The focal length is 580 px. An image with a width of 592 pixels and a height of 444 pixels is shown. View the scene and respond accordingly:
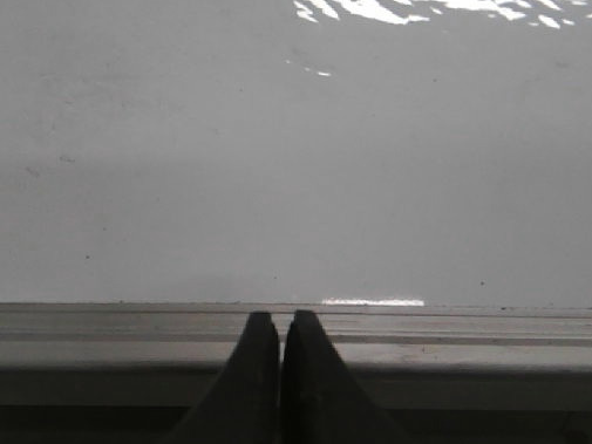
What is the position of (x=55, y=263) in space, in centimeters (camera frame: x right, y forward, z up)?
(-7.5, 18.1, -1.3)

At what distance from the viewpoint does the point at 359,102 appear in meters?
0.189

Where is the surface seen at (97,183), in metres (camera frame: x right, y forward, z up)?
(-0.064, 0.184, 0.012)

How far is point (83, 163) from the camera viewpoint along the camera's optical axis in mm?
185

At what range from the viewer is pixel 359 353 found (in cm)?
18.0

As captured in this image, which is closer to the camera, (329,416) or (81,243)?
(329,416)

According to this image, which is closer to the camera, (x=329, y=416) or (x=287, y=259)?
(x=329, y=416)

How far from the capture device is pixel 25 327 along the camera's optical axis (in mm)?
174

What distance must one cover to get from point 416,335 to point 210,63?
11.0 cm

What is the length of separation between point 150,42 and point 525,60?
0.417 ft

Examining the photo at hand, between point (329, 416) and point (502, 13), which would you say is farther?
point (502, 13)

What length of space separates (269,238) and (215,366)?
4.2cm

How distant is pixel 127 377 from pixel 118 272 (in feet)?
0.105

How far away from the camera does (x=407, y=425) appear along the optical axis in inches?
7.46

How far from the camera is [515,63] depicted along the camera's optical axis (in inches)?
7.71

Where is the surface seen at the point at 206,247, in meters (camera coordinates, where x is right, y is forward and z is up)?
(-0.028, 0.184, -0.008)

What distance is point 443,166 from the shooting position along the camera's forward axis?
188 mm

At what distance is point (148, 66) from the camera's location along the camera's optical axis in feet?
0.628

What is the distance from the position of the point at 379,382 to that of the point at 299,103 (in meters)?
0.091

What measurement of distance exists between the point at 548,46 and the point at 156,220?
0.144 meters

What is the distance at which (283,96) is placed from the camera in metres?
0.189
